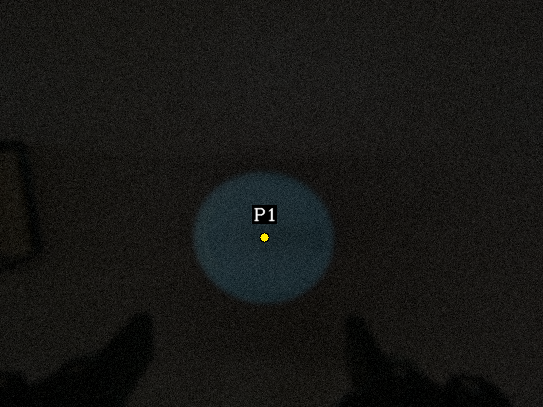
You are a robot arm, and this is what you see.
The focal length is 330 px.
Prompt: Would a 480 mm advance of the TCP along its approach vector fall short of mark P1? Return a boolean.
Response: False

